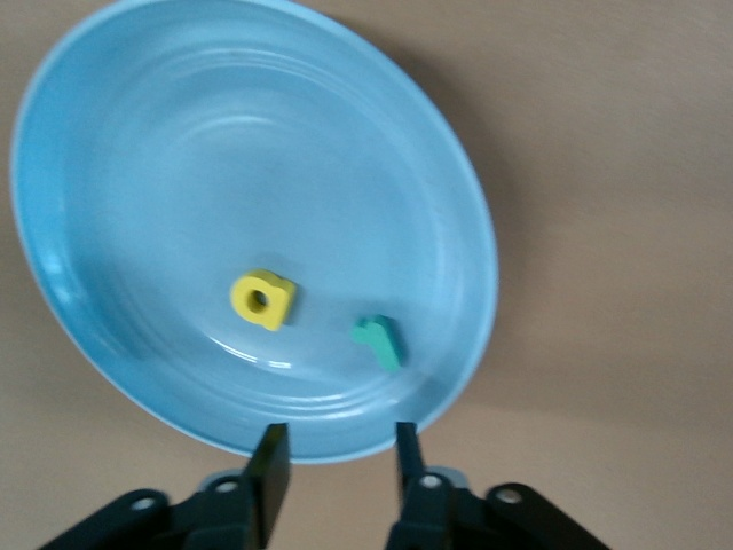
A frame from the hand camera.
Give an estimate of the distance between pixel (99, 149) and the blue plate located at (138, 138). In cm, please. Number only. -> 1.7
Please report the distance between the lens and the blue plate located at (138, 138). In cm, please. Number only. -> 17.6
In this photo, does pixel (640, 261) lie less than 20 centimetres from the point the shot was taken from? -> yep
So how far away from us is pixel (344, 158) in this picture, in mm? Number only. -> 167
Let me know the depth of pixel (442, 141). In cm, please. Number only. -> 14.1
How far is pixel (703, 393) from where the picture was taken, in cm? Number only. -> 18.5
